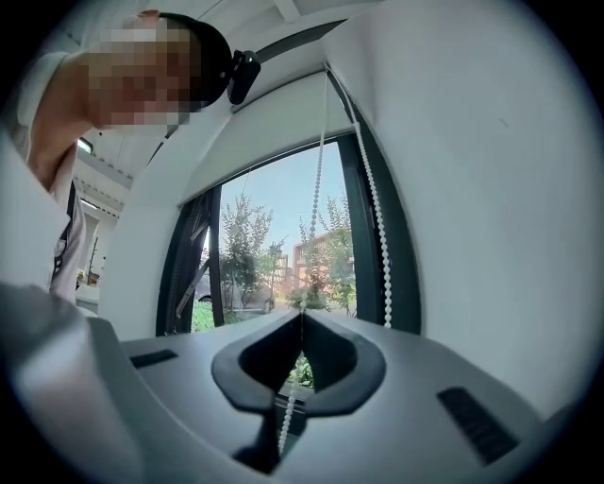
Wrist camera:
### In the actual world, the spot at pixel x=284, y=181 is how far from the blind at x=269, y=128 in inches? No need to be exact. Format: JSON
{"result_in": 8}

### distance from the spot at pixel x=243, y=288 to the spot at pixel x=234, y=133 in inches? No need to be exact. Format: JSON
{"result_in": 29}

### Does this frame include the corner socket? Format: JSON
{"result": false}

